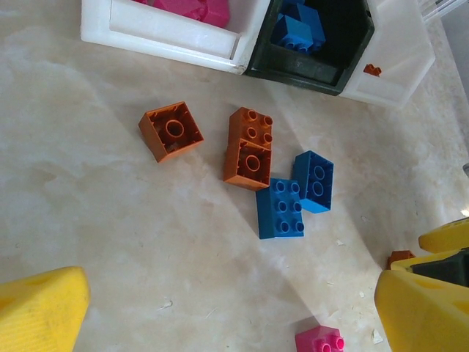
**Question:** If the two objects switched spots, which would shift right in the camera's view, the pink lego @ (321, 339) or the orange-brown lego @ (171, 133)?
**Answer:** the orange-brown lego

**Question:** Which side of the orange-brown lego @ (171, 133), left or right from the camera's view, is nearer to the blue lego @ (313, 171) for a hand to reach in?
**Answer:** right

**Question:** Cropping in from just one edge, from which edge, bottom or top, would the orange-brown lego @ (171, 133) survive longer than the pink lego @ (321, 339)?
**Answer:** bottom

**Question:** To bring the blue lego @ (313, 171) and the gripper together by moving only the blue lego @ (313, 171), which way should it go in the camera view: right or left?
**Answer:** left

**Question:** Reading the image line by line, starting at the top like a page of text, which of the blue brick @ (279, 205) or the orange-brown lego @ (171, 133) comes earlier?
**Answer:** the orange-brown lego

